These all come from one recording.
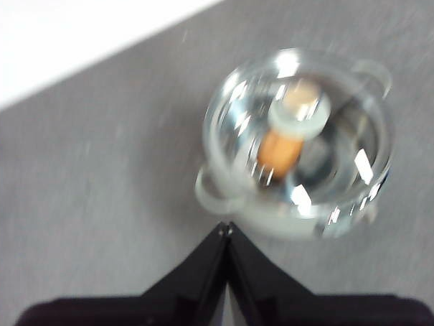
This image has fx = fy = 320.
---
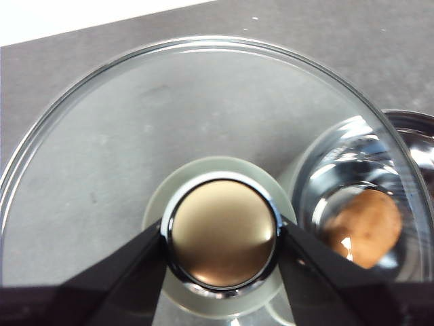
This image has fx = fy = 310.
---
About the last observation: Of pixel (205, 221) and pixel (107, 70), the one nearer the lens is pixel (205, 221).
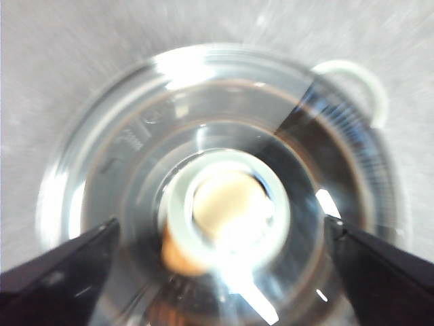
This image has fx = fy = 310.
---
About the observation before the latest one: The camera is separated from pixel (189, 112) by 0.483 m.
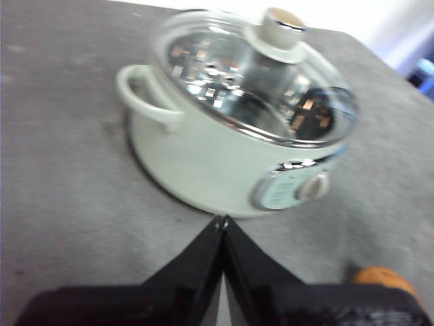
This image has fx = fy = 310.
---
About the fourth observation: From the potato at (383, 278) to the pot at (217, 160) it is 0.228 m.
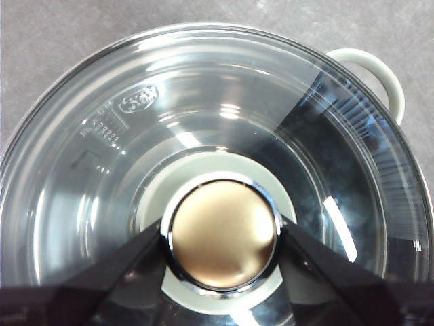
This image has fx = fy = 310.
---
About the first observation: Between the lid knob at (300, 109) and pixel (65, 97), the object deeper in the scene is pixel (65, 97).
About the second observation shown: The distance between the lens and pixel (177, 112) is 0.482 m.
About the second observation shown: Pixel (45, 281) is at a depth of 0.399 m.
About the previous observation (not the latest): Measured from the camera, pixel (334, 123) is 0.356 m away.
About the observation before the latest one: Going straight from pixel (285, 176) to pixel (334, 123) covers 0.113 m.
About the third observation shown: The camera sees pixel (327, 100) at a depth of 0.230 m.
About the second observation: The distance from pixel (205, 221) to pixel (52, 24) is 0.551 m.
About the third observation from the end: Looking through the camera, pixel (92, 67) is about 0.385 m away.
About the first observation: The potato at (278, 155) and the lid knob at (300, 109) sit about 0.078 m from each other.
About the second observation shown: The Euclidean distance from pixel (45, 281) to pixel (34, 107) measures 0.260 m.
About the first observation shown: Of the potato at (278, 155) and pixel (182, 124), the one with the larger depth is pixel (182, 124).
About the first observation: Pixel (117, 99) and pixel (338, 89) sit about 0.436 m from each other.
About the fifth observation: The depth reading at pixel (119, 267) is 0.101 m.
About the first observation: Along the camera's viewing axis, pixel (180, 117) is 0.634 m out.
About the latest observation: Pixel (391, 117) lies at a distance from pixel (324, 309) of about 0.132 m.
